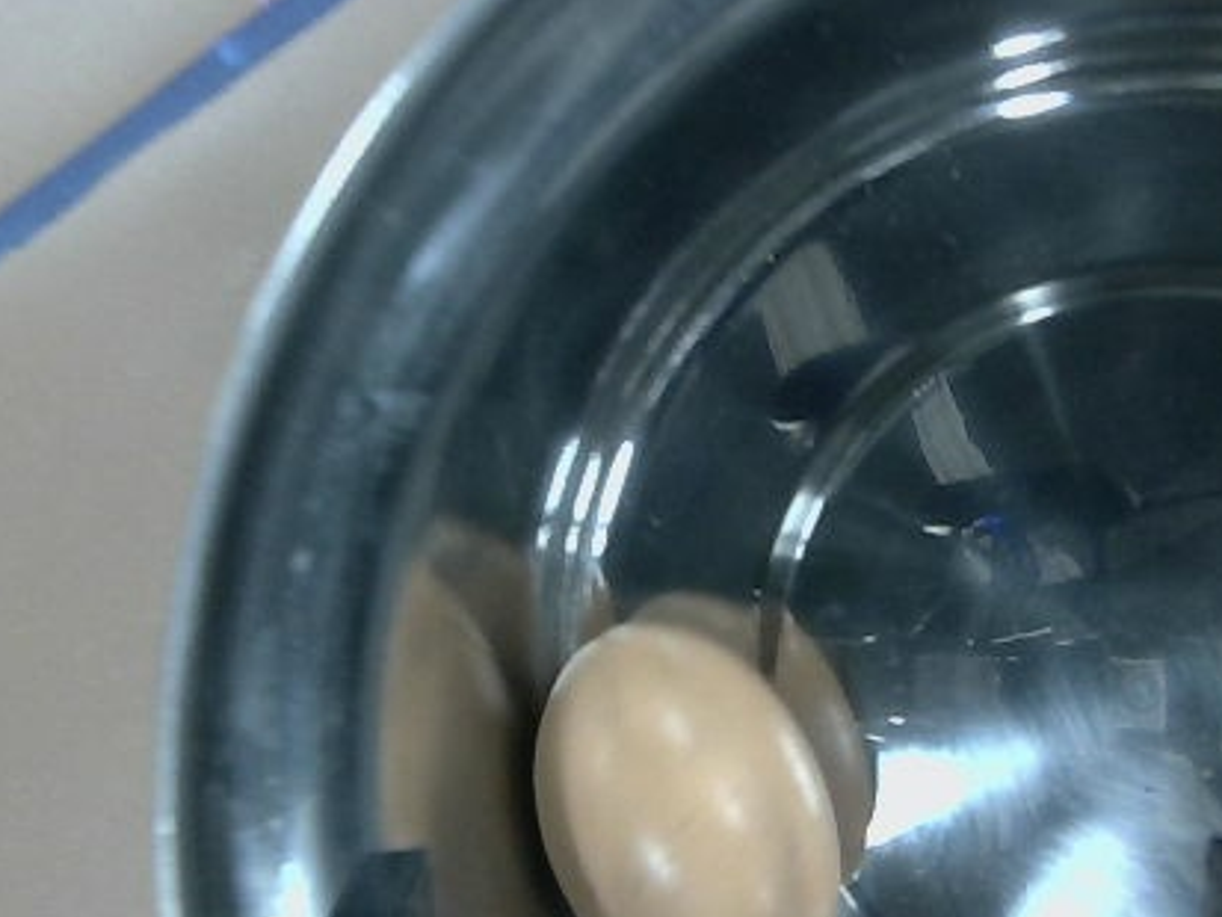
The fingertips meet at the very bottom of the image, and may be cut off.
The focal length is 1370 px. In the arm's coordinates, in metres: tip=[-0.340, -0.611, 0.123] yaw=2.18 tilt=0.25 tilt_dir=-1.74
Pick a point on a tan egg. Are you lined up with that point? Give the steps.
Tan egg: at (684, 817)
Where the gripper would land: (852, 769)
Gap right in the picture ≈ -0.023 m
Gap up in the picture ≈ -0.001 m
Picture right, in the arm's axes = (cos(yaw), sin(yaw)) = (cos(2.18), sin(2.18)) = (-0.572, 0.820)
Picture up, in the arm's axes = (-sin(yaw), cos(yaw)) = (-0.820, -0.572)
Move = gap right × picture right + gap up × picture up = -0.023 × (-0.572, 0.820) + (-0.001) × (-0.820, -0.572) = (0.014, -0.018) m
New position = tip + move = (-0.340, -0.611) + (0.014, -0.018) = (-0.326, -0.629) m
Distance to move = √(0.014² + (-0.018)²) = 0.023 m
Lined up (within 0.02 m)? 0.023 ≥ 0.02, so no
